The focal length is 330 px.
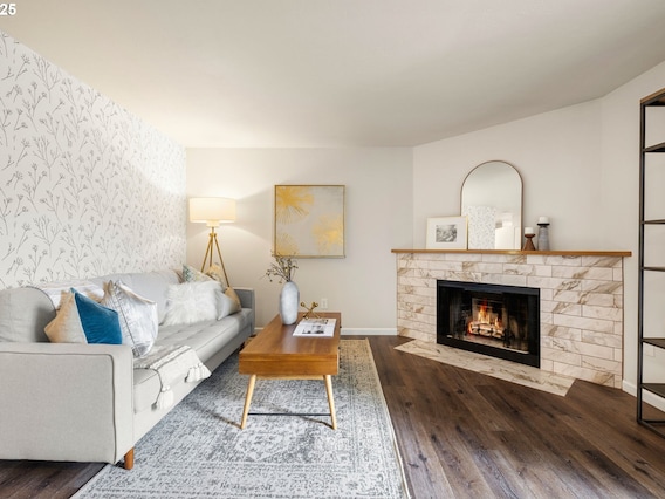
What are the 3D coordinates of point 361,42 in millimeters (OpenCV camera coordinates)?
(175, -1245, 2015)

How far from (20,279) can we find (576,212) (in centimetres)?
426

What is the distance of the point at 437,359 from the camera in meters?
3.25

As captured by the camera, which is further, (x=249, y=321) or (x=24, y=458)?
(x=249, y=321)

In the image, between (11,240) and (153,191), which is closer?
(11,240)

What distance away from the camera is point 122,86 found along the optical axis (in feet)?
8.62

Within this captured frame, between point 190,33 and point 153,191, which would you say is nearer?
point 190,33

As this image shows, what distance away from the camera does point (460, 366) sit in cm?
307

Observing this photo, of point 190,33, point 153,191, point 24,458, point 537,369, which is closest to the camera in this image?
point 24,458

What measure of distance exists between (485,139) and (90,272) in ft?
12.8

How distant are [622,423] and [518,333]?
1174 millimetres

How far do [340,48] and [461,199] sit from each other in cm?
225

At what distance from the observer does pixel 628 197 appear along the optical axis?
2.54 metres

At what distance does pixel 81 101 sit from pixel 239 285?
7.81ft

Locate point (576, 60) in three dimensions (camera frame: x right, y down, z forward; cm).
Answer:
(163, -126, 221)

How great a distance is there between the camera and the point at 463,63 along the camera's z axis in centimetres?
225

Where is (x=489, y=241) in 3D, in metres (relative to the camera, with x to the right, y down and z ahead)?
(1.64, -0.08, 3.45)

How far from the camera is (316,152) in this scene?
4.14m

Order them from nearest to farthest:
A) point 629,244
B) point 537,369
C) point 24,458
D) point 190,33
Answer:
point 24,458 < point 190,33 < point 629,244 < point 537,369

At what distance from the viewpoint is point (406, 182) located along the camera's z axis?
4.11 m

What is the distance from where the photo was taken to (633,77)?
2.45 metres

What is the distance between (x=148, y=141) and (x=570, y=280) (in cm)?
419

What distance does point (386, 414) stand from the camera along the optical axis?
2.18m
